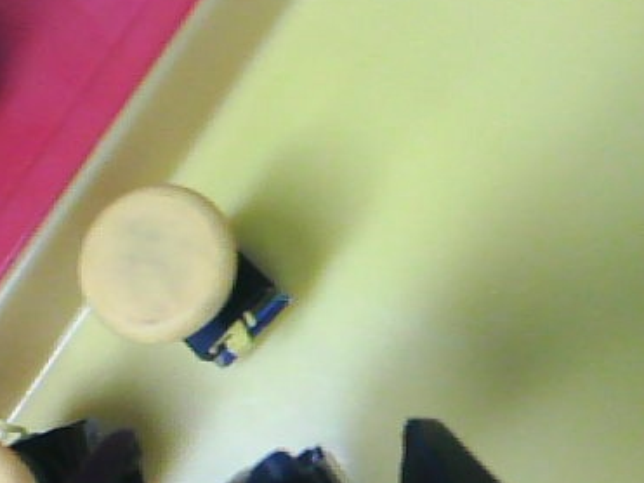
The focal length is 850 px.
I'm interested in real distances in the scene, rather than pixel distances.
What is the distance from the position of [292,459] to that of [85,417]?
0.529 ft

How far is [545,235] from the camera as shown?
261 mm

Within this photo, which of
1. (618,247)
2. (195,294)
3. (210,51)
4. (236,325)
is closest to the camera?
(195,294)

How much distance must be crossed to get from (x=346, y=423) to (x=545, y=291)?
7.1cm

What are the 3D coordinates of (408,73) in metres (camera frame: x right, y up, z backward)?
(0.028, 0.054, -0.279)

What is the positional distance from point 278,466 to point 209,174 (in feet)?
0.56

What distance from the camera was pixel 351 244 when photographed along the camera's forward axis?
0.27 meters

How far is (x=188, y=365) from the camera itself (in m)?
0.27

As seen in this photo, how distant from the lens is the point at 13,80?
297mm

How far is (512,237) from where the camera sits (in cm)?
26.2

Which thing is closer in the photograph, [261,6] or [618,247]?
[618,247]

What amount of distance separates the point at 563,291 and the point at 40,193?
15.9 centimetres

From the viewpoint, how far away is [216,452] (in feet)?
0.86

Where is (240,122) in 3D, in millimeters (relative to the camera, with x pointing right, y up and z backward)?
(-27, 40, -284)

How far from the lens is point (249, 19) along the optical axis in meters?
0.28

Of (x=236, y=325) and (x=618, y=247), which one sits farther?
(x=618, y=247)

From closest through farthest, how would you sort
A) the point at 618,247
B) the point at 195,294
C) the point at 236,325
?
the point at 195,294 → the point at 236,325 → the point at 618,247

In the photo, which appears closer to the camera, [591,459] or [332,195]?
[591,459]

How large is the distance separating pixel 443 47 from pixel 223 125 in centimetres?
7.6

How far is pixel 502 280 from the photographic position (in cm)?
26.0

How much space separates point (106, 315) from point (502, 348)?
0.392ft

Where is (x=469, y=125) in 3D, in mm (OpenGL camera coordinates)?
(46, 36, -272)

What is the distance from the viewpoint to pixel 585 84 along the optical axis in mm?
269
